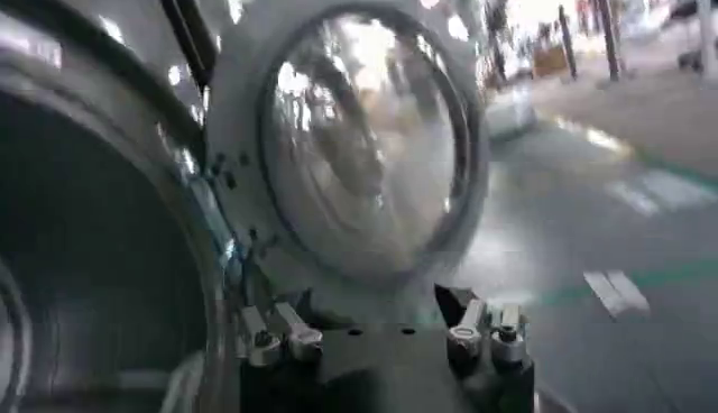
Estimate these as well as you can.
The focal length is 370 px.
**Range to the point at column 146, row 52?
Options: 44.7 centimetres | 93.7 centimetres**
44.7 centimetres

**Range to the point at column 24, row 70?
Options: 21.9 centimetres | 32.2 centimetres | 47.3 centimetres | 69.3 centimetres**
32.2 centimetres

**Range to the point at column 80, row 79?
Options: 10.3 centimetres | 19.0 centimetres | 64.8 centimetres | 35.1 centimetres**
35.1 centimetres

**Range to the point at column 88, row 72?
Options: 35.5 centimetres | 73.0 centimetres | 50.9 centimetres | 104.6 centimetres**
35.5 centimetres

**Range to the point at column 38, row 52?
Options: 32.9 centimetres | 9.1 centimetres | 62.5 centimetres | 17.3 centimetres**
32.9 centimetres

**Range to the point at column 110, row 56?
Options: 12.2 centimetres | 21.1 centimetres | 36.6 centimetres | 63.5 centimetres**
36.6 centimetres

